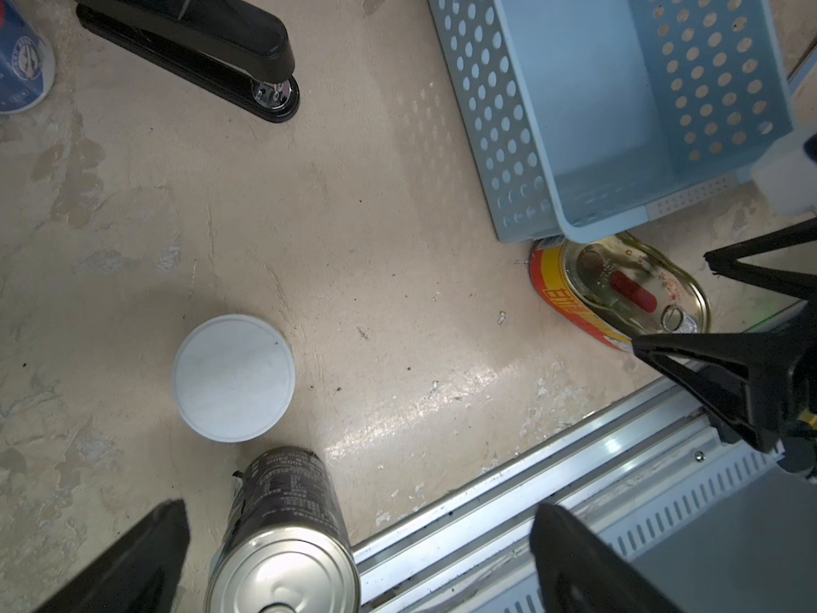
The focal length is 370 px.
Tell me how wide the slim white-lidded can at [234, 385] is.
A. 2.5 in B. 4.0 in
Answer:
A.
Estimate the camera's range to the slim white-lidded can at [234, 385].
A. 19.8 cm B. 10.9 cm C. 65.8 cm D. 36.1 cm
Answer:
A.
